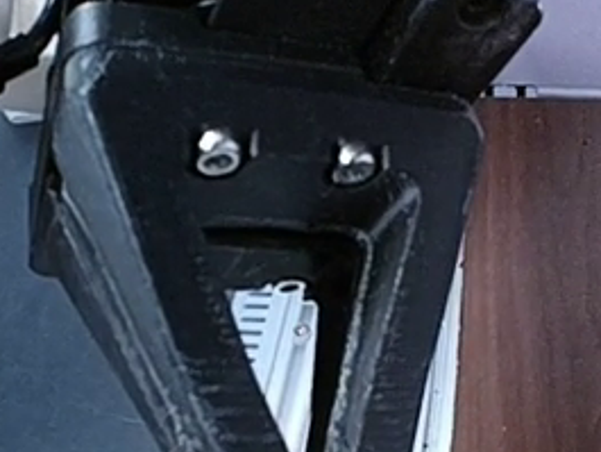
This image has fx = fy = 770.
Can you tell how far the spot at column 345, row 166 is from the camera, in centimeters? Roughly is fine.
Looks like 11cm.
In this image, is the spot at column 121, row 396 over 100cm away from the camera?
no
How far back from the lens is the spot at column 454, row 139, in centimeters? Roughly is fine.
The spot at column 454, row 139 sits about 12cm away.
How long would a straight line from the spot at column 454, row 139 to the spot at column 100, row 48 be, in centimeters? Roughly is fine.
Close to 6cm.
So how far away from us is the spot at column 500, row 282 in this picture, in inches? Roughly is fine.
The spot at column 500, row 282 sits about 20in away.
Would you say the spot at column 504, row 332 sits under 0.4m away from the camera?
no
